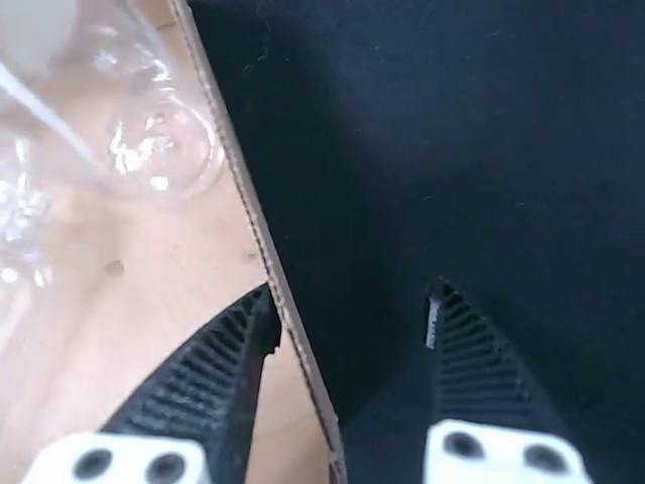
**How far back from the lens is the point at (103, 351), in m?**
0.154 m

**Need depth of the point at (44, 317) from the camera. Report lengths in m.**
0.155 m

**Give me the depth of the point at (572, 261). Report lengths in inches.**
5.9 in

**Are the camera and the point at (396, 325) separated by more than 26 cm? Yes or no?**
No

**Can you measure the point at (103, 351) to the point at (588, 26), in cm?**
19.3 cm

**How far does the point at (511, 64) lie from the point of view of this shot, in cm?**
15.1 cm

